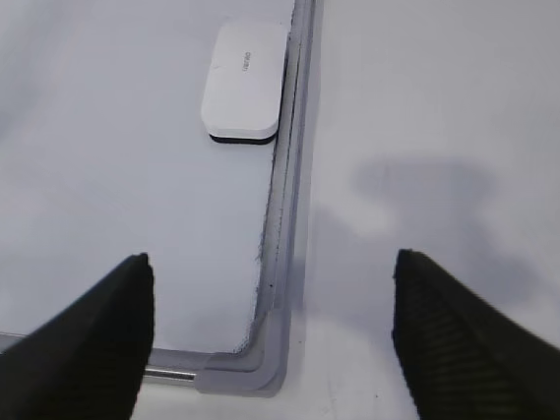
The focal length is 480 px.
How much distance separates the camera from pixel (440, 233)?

about 35.6 cm

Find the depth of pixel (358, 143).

about 40.2 cm

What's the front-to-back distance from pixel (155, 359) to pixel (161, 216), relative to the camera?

about 5.6 cm

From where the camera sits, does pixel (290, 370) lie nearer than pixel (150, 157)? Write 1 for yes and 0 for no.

1

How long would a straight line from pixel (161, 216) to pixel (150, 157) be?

about 5.8 cm

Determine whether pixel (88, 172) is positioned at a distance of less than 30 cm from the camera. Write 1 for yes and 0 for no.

0

